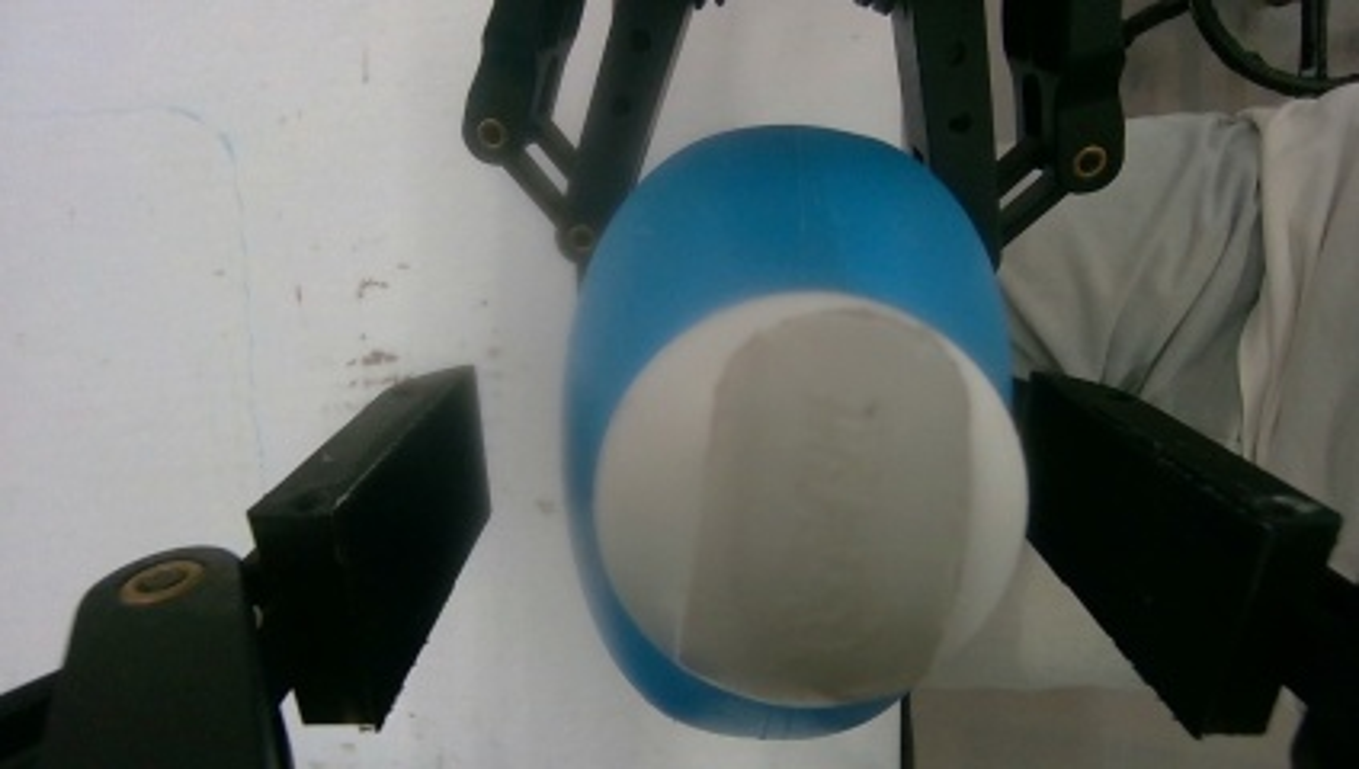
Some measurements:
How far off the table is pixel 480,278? about 0.0 centimeters
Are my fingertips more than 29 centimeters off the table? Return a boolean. false
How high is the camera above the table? about 31.3 centimeters
